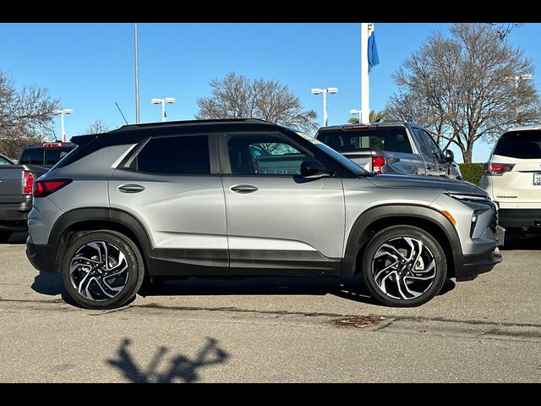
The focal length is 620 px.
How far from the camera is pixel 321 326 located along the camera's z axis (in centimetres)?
536

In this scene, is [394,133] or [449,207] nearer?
[449,207]

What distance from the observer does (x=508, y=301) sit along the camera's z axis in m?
6.14

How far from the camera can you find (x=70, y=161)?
6.36m

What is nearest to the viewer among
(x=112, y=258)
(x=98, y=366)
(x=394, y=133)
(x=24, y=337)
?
(x=98, y=366)

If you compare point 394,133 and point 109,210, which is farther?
point 394,133

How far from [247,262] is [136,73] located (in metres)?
20.1

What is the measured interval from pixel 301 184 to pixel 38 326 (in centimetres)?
272

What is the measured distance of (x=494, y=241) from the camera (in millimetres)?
5973

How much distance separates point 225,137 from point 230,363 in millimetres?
2531

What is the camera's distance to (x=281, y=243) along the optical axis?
19.3 ft

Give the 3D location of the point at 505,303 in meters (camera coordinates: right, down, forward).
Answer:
(2.30, 0.98, 6.07)

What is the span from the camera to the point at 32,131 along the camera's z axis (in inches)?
1282

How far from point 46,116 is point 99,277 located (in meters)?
28.7

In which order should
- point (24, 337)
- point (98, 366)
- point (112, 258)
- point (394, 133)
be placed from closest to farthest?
point (98, 366) < point (24, 337) < point (112, 258) < point (394, 133)

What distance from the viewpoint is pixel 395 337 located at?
5.00 metres

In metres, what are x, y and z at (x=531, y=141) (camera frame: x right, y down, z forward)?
(3.60, -0.85, 8.60)

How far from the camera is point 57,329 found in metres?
5.47

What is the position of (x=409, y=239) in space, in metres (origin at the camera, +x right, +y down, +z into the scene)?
(1.31, 0.35, 5.86)

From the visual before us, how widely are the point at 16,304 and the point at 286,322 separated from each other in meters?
3.01

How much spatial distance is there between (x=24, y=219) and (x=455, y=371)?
27.9 feet

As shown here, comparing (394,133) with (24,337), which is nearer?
(24,337)

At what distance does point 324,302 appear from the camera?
631 cm
